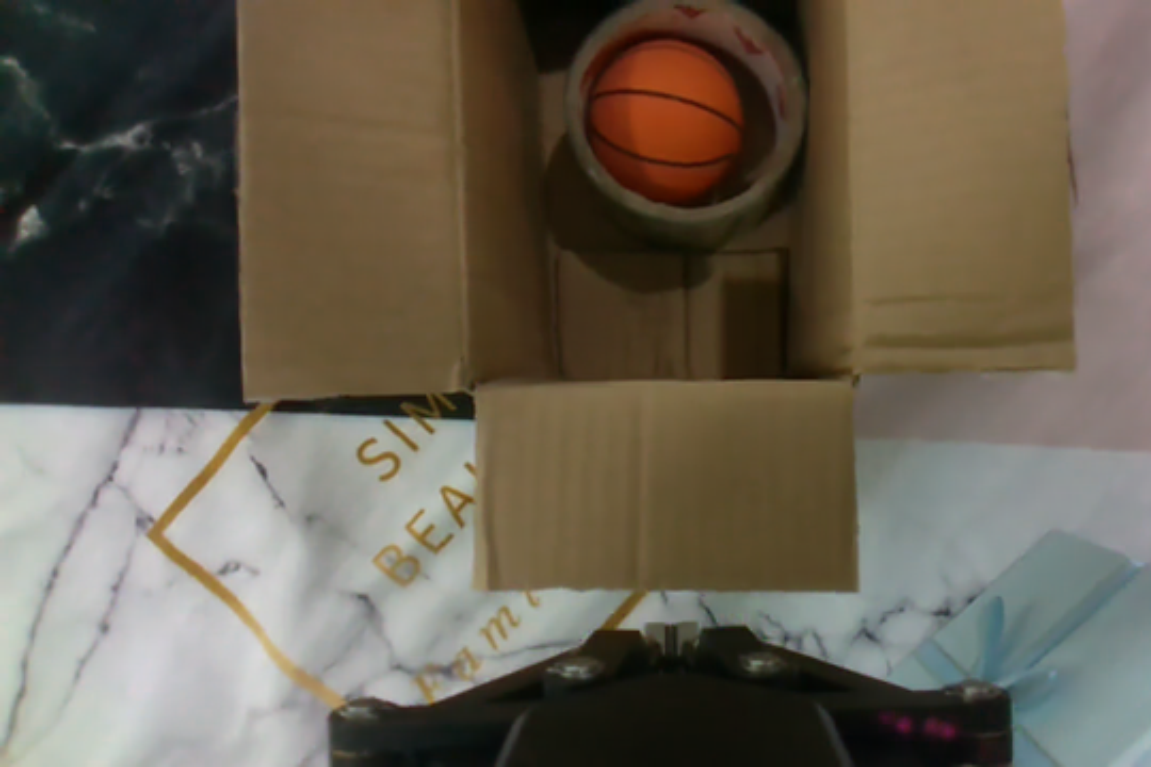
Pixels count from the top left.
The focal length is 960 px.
Q1. Any idea how wide the orange ball is?
A) 3.3 cm B) 5.8 cm
A1. B

